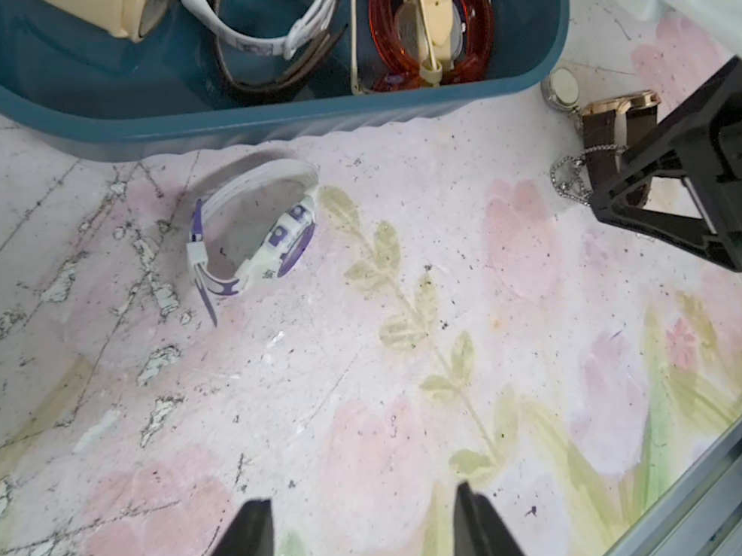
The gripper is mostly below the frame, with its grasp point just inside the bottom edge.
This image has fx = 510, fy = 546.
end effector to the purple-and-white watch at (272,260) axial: 4 in.
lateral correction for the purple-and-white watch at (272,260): Left.
